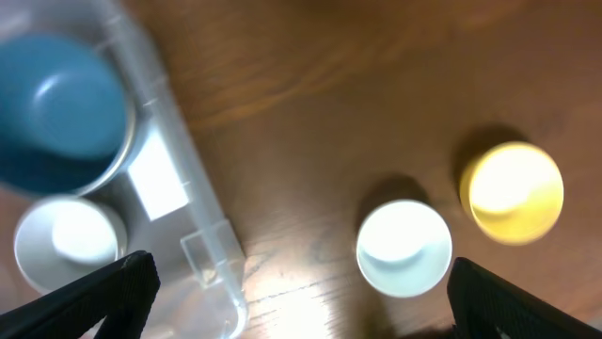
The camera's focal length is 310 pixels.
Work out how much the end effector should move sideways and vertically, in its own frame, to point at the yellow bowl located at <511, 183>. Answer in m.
Shift 0.292 m right and 0.121 m down.
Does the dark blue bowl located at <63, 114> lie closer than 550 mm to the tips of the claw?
Yes.
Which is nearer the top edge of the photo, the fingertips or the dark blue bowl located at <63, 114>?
The dark blue bowl located at <63, 114> is nearer the top of the photo than the fingertips.
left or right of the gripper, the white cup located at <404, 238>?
For the white cup located at <404, 238>, it's right.
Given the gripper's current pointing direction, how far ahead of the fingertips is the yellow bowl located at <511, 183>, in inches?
11.9 in more.
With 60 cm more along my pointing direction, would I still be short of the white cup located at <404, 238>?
No.
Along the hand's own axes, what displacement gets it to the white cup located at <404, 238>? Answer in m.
Move the gripper 0.145 m right, 0.192 m down and 0.272 m forward.
